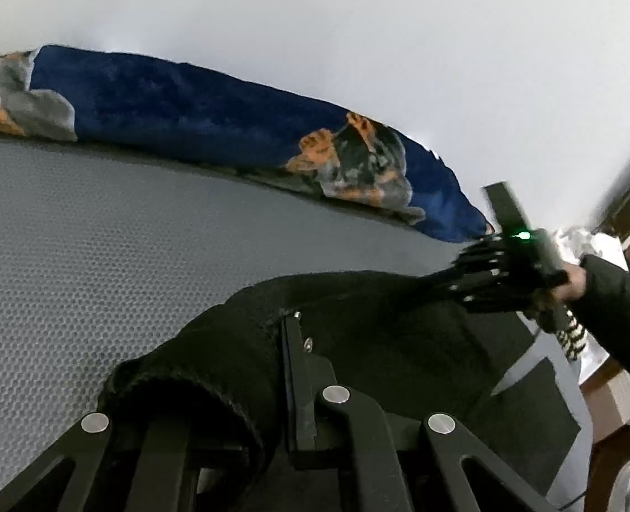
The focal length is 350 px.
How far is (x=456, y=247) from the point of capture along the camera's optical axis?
26.83 inches

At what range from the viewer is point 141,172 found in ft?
1.100

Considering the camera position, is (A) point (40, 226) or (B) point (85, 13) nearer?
(A) point (40, 226)

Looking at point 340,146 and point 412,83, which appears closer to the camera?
point 340,146

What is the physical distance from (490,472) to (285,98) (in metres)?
0.415

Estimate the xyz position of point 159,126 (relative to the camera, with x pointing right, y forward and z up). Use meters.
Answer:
(-0.158, 0.315, 0.135)

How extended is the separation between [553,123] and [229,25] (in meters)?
0.796

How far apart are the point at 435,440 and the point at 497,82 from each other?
69.1 cm

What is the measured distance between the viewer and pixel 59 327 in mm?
191

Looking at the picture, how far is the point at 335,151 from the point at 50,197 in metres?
0.345

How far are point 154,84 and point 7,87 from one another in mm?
166

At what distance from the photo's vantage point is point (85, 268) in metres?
0.231

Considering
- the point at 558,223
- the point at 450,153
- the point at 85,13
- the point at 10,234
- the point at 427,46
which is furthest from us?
the point at 558,223

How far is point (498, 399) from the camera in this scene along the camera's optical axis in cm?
42.0

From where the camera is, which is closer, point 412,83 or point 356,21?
point 356,21

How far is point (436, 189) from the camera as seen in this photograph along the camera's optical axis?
1.885 ft

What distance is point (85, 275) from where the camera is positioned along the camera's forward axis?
0.228 m

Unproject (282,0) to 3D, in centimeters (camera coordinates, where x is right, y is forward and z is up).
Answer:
(-3.0, 34.5, 31.7)

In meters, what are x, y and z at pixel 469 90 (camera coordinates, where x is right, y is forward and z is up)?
(0.296, 0.545, 0.296)

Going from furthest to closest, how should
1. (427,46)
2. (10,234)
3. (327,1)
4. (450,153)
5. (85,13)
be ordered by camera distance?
(450,153) > (427,46) > (327,1) > (85,13) > (10,234)

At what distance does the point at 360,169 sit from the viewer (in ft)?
1.587

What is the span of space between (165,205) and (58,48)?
233 millimetres

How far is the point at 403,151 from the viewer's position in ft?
1.692
